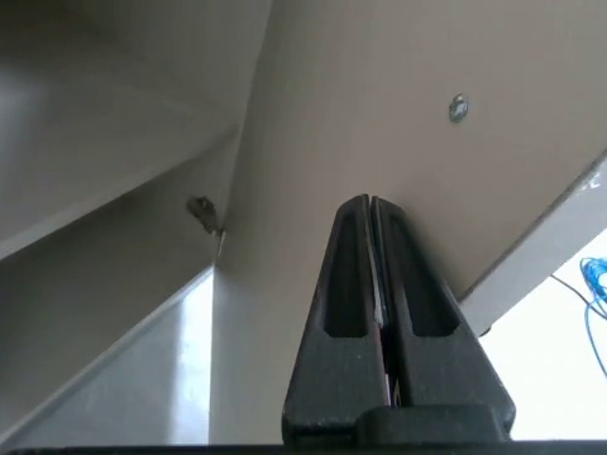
The depth of the spot at <165, 118> is 18.8 in.
Of the spot at <429, 129> and the spot at <22, 33>, the one sitting further away is the spot at <22, 33>.
The depth of the spot at <186, 274> is 27.2 in.
Checking the spot at <113, 239> against the spot at <0, 321>, the one with less depth is the spot at <0, 321>.
